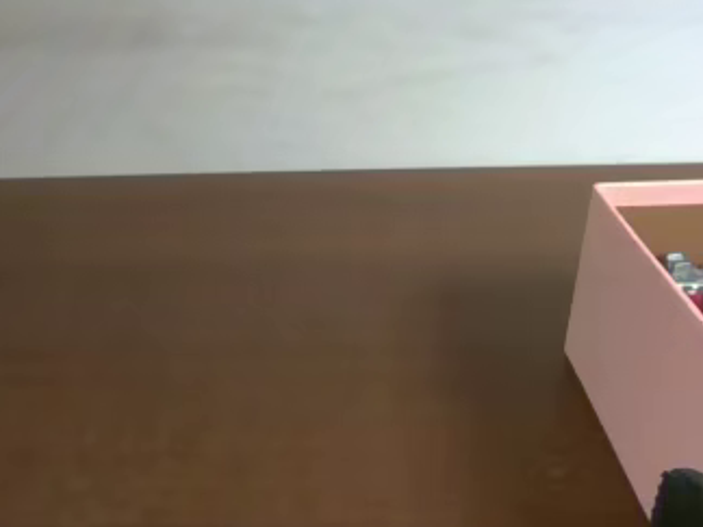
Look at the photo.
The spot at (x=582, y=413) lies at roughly 36.3cm from the camera.
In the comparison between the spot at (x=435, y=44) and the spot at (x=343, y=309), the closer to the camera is the spot at (x=343, y=309).
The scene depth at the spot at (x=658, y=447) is 29.5cm.
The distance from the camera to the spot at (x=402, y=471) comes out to 32.8cm.
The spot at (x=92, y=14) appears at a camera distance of 56.5cm.
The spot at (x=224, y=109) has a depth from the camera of 60.6cm.
